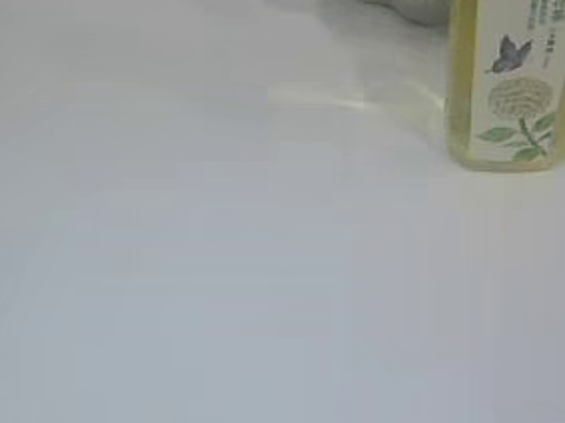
[request] please estimate depth for point x=240, y=214
Report lengths in inches.
[reply] 18.8
[request] Let me know the depth of point x=398, y=412. Report lengths in inches.
[reply] 15.6
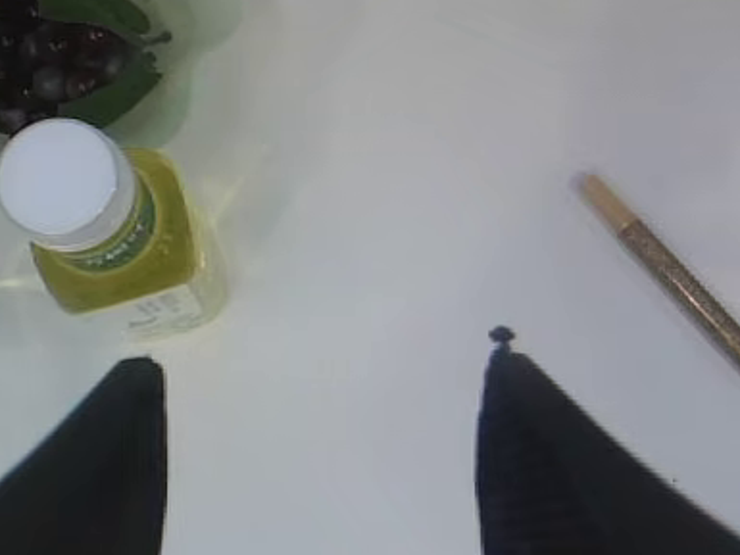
[request] please estimate depth for point x=427, y=242
Report lengths in inches.
[reply] 19.6
[request] Let me know the depth of point x=602, y=440. Report lengths in inches.
[reply] 3.9
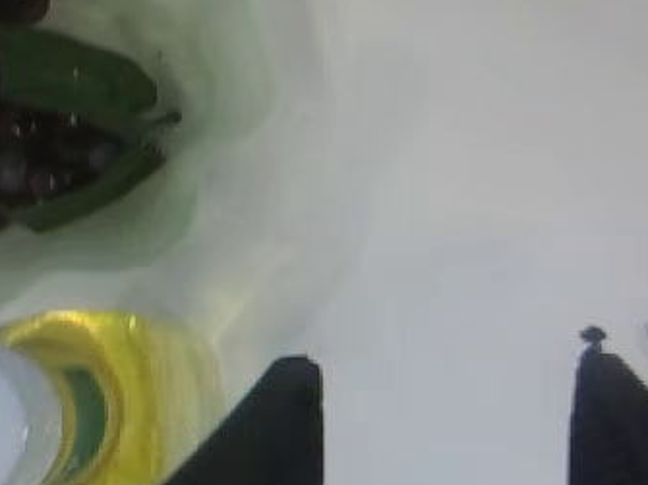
[request] please estimate depth for point x=213, y=240
Report lengths in inches.
[reply] 16.8
[request] Let me know the depth of point x=409, y=273. Report lengths in inches.
[reply] 16.6
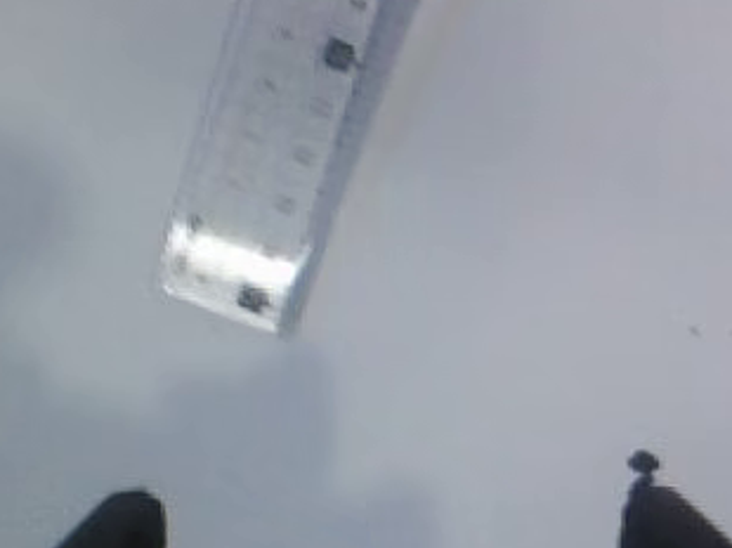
[request] please estimate depth for point x=714, y=407
Report lengths in inches.
[reply] 9.0
[request] Let me know the depth of point x=615, y=431. Report lengths in inches.
[reply] 9.0
